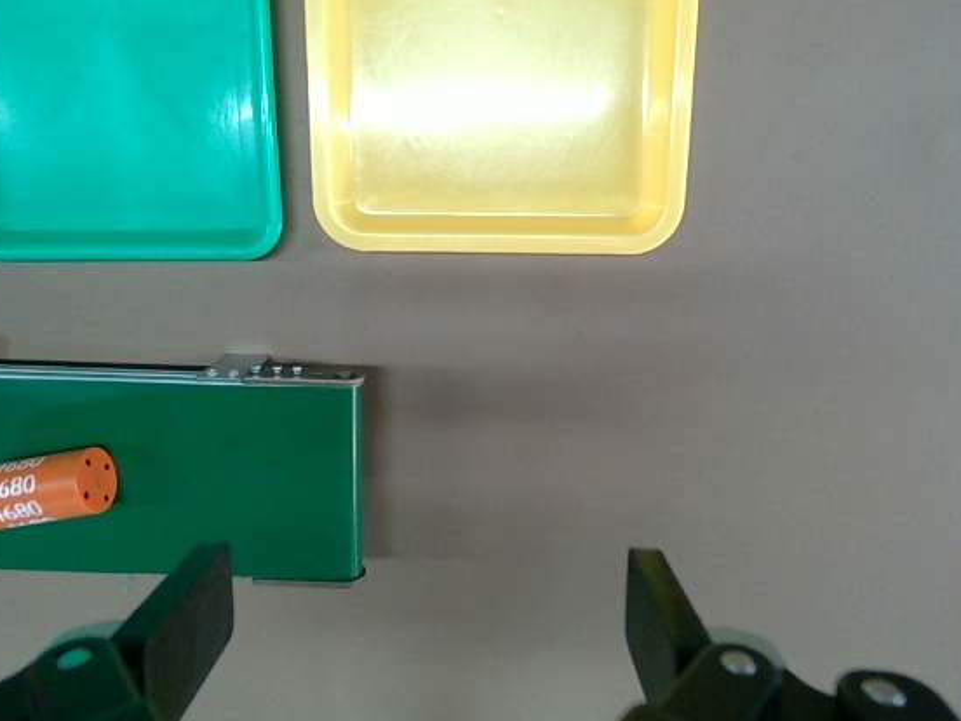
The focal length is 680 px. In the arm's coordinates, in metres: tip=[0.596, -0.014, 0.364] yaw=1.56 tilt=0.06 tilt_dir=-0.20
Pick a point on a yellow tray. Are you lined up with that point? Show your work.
Yellow tray: pixel (504, 42)
Spot straight below the gripper: (466, 315)
Gap right in the image ≈ 0.030 m
Gap up in the image ≈ 0.197 m
Image right, in the arm's axes = (cos(yaw), sin(yaw)) = (cos(1.56), sin(1.56)) = (0.011, 1.000)
Image up, in the arm's axes = (-sin(yaw), cos(yaw)) = (-1.000, 0.011)
Move = gap right × image right + gap up × image up = 0.030 × (0.011, 1.000) + 0.197 × (-1.000, 0.011) = (-0.197, 0.032) m
Goal = tip + move = (0.596, -0.014) + (-0.197, 0.032) = (0.399, 0.018) m
Distance to move = √((-0.197)² + 0.032²) = 0.200 m
Lined up (within 0.02 m)? 0.200 ≥ 0.02, so no
